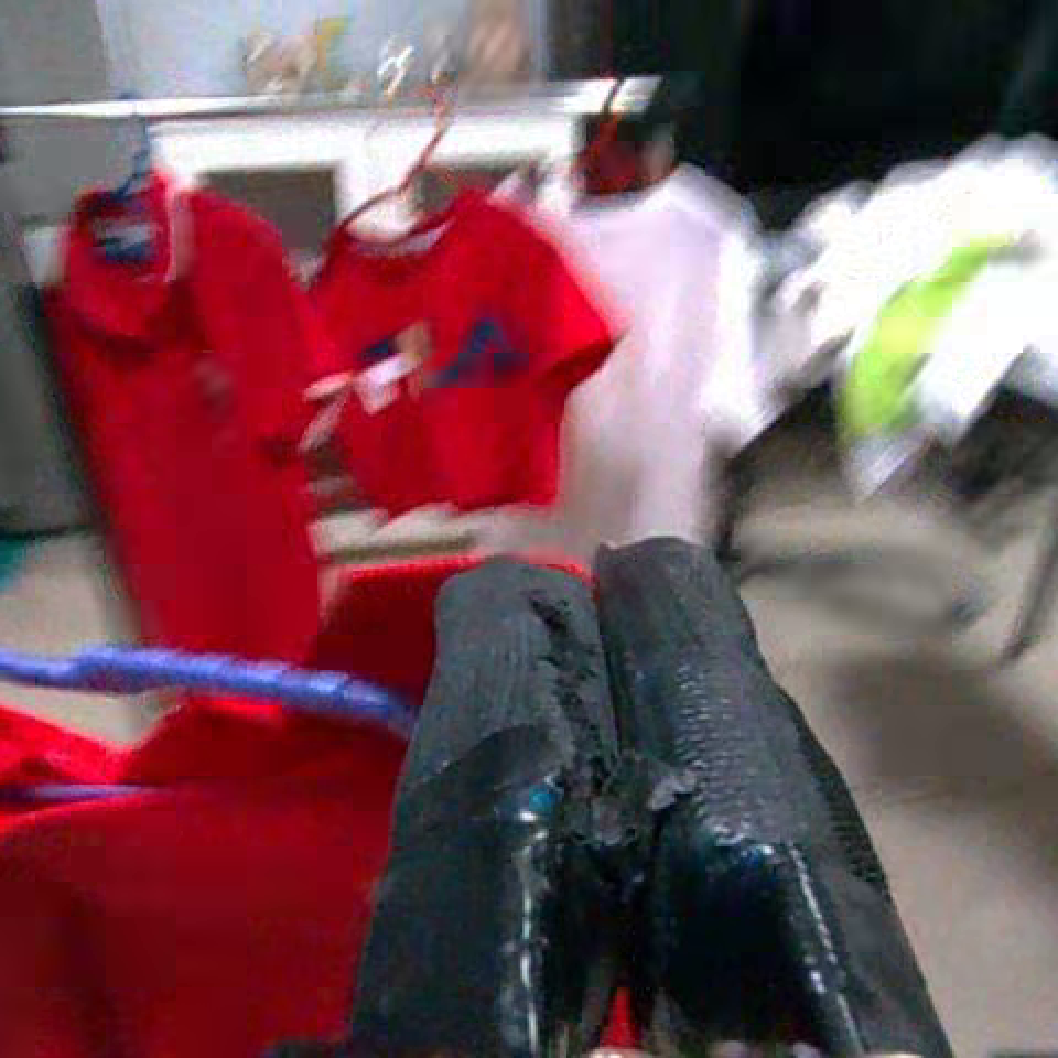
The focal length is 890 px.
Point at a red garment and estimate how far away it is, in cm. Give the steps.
Pixel: (468, 331)
Edges: (449, 205), (485, 507)
Size in the image = √((485 − 449)² + (507 − 205)²) = 304 px
Actual size ≈ 32.1 cm
Depth = focal length × actual size ÷ size in the image = 890 × 32.1 ÷ 304 = 94.0 cm
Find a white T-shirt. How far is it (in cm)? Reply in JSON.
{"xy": [668, 254], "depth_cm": 95.2}
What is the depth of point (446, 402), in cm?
95.9
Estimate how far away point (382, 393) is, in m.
1.014
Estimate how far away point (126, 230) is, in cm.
89.5
